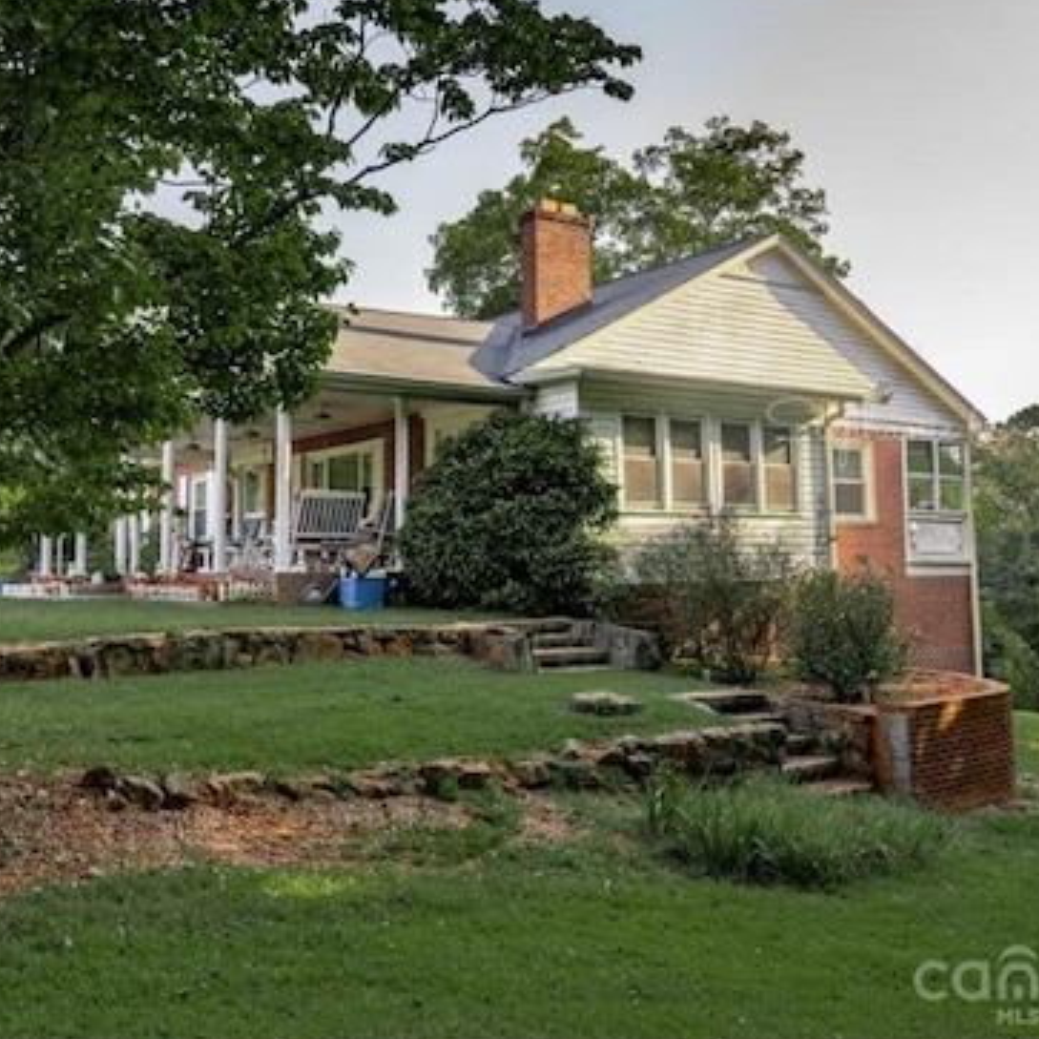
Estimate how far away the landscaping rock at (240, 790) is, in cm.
690.0
